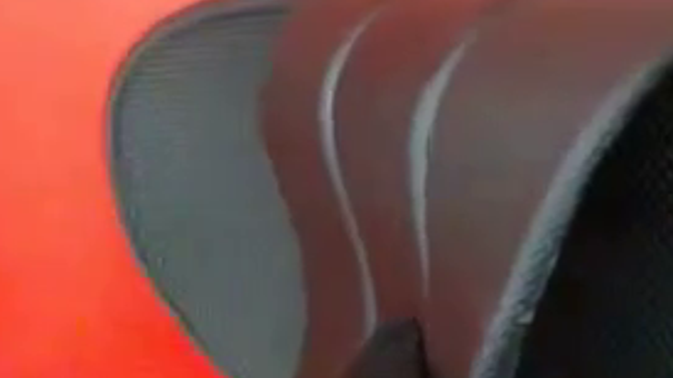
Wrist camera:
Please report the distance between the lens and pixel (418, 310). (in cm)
9.9 cm.
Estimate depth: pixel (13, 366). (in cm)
21.8 cm.
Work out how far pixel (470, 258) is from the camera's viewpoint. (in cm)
8.7 cm.
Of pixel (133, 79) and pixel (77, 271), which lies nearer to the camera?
Pixel (133, 79).
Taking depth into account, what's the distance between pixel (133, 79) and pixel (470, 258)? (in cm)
10.3 cm.
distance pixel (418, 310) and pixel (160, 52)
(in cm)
9.0 cm.
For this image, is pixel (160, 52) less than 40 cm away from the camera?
Yes.
